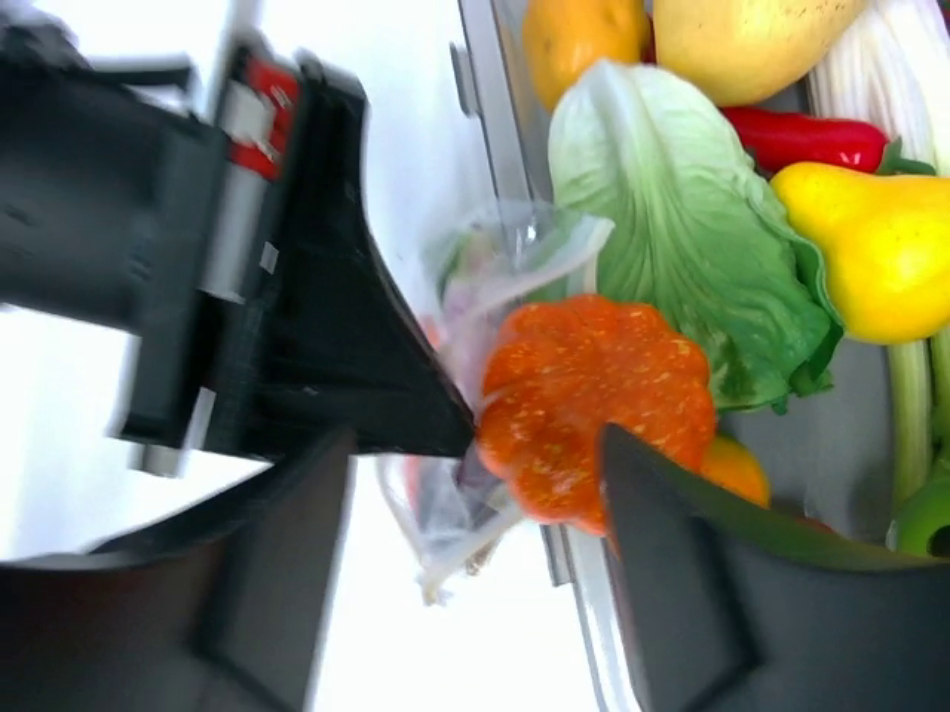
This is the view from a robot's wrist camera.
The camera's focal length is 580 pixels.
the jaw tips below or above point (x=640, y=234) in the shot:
Below
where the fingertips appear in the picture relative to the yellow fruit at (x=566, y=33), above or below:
Below
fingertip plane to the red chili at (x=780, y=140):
16.8 centimetres
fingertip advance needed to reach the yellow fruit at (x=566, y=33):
22.3 centimetres
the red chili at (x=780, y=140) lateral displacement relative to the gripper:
Right: 14.0 centimetres
